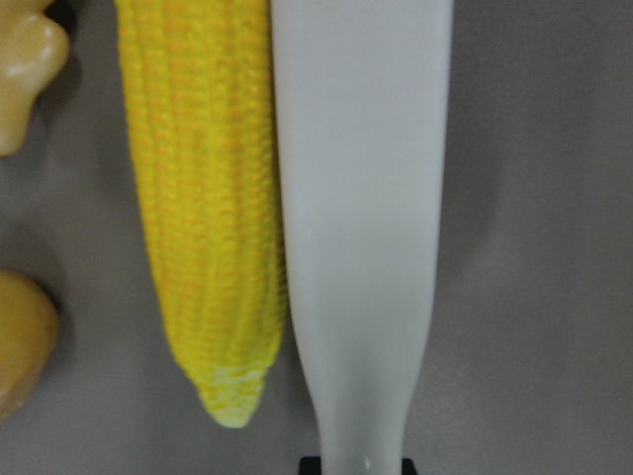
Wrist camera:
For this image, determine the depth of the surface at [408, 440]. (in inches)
~7.9in

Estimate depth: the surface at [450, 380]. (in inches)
~7.4in

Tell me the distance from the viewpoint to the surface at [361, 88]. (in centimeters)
~10.4cm

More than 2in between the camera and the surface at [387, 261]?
yes

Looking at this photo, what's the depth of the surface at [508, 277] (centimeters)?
~17.0cm

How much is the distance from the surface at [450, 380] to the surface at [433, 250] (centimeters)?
~9.3cm

